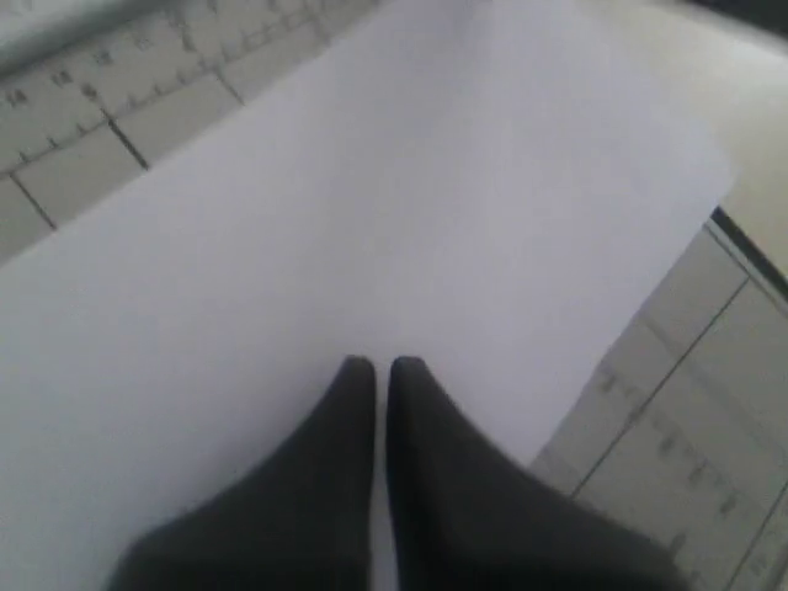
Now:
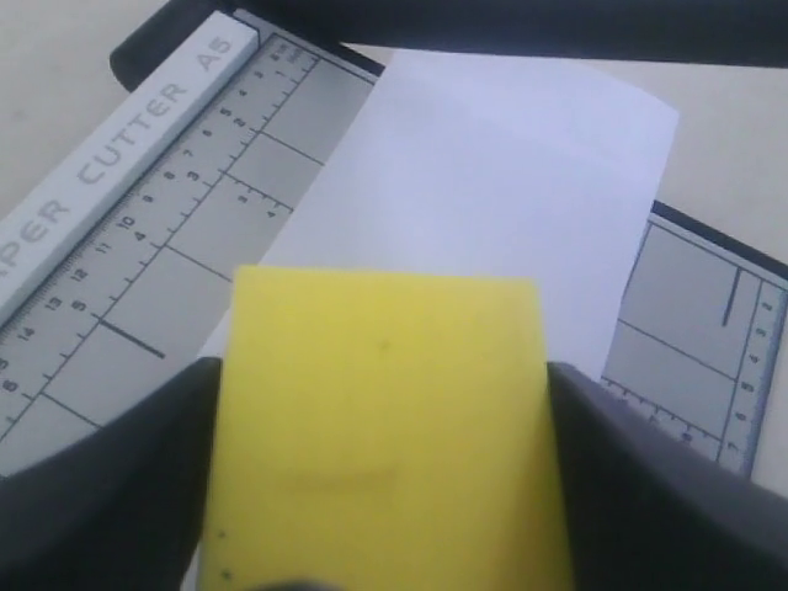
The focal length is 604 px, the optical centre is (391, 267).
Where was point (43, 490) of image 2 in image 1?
on the gripper
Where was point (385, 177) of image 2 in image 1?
[487, 97]
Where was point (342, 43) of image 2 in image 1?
out of view
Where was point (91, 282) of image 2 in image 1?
[114, 73]
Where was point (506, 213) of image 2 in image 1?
[606, 190]
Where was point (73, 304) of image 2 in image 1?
[84, 89]
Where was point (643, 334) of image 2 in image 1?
[712, 381]
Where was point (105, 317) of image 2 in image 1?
[116, 119]
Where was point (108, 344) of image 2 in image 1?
[109, 150]
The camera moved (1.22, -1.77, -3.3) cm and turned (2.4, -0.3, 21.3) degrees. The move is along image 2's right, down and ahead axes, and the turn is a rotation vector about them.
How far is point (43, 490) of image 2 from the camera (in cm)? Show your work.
In image 1: it moves with the camera, so can't triangulate
Estimated depth ≈ 7.4 cm
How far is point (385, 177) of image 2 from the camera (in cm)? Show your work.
In image 1: (487, 97)
Lens distortion: small
Corrected for the turn = (487, 97) rotated by (-2.4, 0.3, -21.3) degrees = (426, 100)
Parallax in y = 100 − 177 = -77 px
Pixels from centre = 100 − 267 = -167 px
Depth = (focal length × move down − pixels from centre × move ahead) / parallax = (604 × (-1.77) − (-167) × (-3.3)) / (-77) = (-1069.08 − 551.1) / (-77) = -1620.18 / (-77) = 21.0 cm
